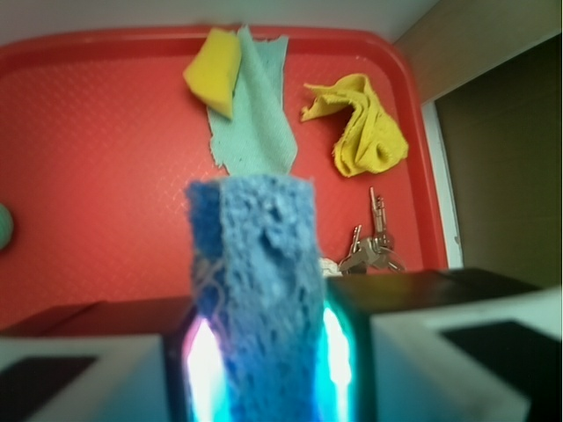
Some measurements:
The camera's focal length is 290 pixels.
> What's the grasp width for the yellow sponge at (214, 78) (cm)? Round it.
4 cm.
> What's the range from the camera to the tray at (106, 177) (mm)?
218 mm.
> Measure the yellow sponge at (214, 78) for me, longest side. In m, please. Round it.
0.06 m.
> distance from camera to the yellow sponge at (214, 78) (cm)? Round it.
21 cm.
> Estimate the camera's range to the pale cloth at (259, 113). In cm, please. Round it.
23 cm.
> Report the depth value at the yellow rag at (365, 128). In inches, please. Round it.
9 in.
